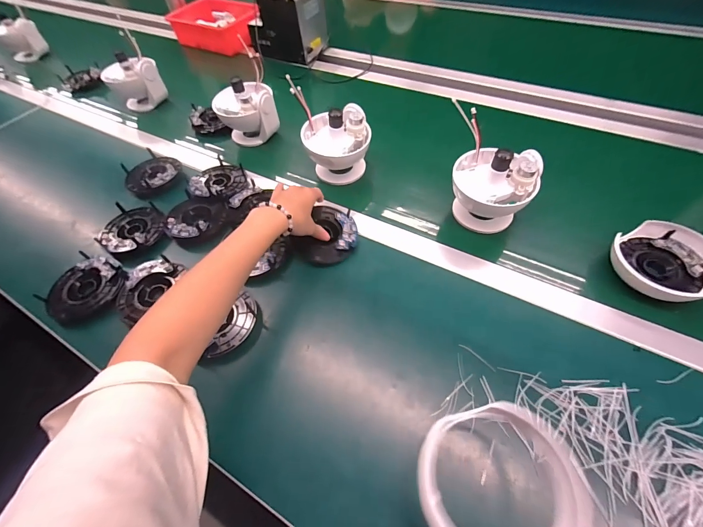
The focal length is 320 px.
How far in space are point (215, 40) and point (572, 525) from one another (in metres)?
1.290

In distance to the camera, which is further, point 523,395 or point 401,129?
point 401,129

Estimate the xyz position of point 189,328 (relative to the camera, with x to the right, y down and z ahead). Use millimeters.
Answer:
(-142, 57, 278)

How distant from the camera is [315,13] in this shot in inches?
32.04

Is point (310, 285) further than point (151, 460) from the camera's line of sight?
Yes

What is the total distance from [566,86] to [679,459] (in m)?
1.409

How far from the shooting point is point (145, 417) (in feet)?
0.683

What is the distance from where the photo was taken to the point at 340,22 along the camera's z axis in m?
1.430

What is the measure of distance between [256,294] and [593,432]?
1.382 feet

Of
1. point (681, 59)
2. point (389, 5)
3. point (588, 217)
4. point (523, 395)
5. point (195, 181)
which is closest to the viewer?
point (523, 395)

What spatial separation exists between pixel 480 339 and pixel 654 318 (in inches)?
9.84

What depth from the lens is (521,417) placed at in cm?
27.5

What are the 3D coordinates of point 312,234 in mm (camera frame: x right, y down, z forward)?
(-55, -41, 443)

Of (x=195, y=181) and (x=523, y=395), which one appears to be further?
(x=195, y=181)

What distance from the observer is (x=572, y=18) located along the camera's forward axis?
114.8cm

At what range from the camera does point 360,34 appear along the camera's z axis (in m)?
1.468

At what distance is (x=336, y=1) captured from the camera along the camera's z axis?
1.374 metres

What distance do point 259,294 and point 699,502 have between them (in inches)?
19.93

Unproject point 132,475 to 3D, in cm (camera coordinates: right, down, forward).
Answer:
(-12.1, 11.7, 17.5)

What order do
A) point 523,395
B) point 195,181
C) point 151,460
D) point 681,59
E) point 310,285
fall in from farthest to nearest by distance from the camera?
point 681,59 > point 195,181 > point 310,285 > point 523,395 > point 151,460

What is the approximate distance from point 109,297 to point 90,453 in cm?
33.5

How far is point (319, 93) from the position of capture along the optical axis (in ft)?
2.960

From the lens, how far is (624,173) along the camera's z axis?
0.750 meters
